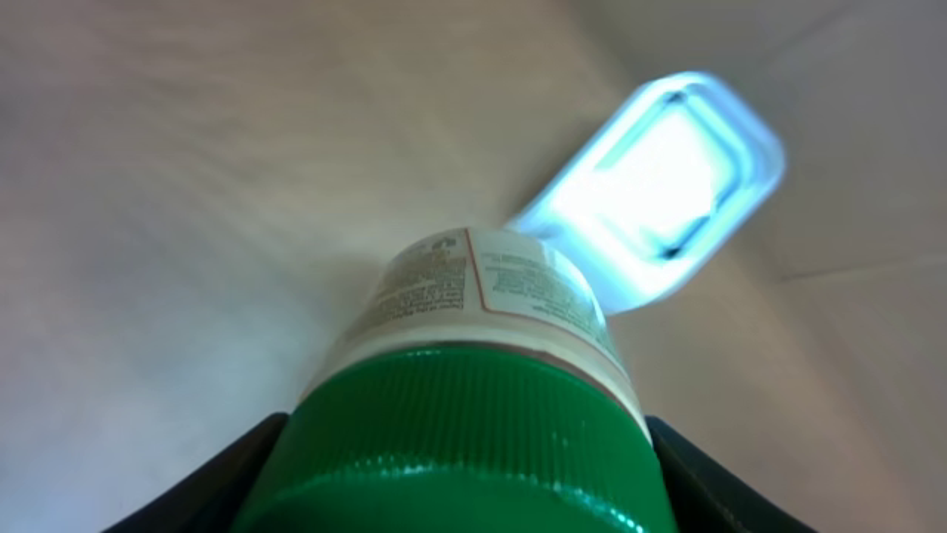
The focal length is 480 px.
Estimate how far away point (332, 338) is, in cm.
28.2
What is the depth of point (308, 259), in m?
0.286
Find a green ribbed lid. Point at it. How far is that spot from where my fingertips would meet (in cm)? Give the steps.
Where the fingertips would meet: at (468, 440), depth ≈ 9.5 cm
Green ribbed lid: at (455, 437), depth ≈ 6.0 cm
Forward = object depth - fingertip depth = 6.0 - 9.5 = -3.5 cm
Right of the fingertips ≈ -0.2 cm
Down from the fingertips ≈ -1.3 cm
Total distance = √(forward² + right² + down²) = √((-3.5)² + (-0.2)² + (-1.3)²) = 3.7 cm
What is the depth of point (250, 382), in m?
0.268
